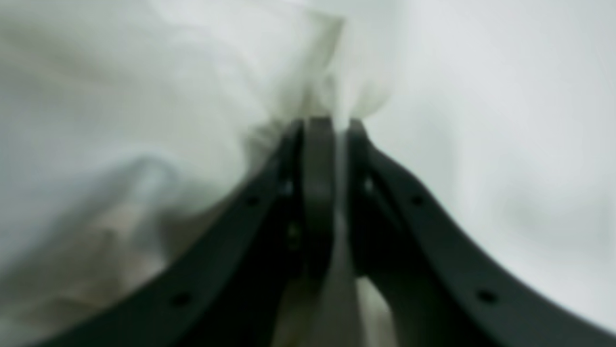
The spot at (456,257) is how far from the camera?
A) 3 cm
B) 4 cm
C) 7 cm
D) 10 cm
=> C
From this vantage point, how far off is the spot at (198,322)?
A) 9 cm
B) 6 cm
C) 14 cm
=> B
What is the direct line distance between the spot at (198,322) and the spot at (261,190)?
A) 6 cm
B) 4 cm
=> B
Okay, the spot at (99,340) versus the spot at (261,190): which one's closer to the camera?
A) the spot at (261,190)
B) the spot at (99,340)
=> B
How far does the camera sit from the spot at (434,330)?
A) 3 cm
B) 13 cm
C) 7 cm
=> C
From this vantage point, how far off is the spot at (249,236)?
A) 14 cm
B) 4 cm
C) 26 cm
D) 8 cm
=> D
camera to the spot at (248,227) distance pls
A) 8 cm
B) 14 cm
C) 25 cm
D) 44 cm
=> A
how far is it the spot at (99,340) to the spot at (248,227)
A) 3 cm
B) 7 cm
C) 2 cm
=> A
